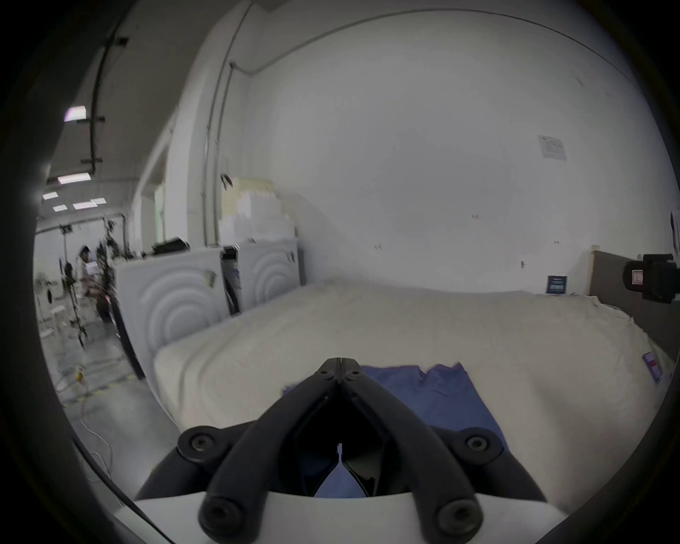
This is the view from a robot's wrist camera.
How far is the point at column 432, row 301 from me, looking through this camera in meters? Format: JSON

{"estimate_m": 0.94}

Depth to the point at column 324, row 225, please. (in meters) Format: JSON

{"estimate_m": 1.50}

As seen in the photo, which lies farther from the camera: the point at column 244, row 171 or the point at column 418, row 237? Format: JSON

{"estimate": "point at column 244, row 171"}

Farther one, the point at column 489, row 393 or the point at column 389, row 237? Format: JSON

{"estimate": "point at column 389, row 237"}

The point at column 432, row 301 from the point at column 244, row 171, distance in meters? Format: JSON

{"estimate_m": 2.14}

